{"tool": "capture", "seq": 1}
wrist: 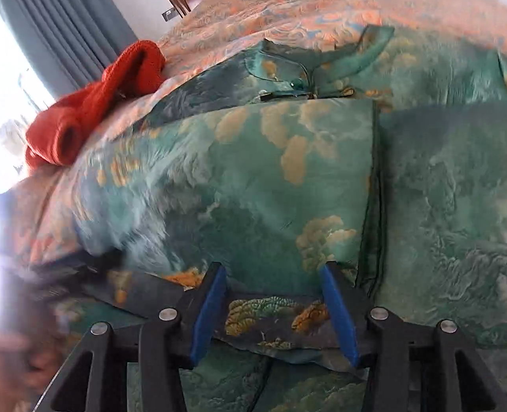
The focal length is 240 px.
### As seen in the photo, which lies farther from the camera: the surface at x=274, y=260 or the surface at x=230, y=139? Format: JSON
{"estimate": "surface at x=230, y=139"}

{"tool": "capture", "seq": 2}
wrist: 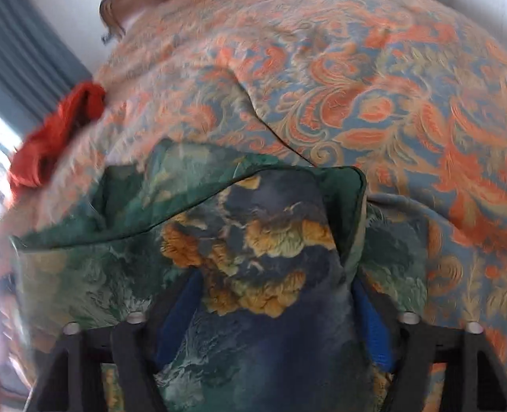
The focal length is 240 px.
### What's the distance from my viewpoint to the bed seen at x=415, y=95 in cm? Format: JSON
{"estimate_cm": 20.0}

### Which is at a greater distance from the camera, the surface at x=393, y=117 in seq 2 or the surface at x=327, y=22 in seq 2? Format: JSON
{"estimate": "surface at x=327, y=22 in seq 2"}

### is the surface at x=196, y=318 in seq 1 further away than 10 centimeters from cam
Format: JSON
{"estimate": false}

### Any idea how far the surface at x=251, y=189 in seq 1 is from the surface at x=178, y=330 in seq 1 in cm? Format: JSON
{"estimate_cm": 8.2}

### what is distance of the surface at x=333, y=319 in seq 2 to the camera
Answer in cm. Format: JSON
{"estimate_cm": 9.2}

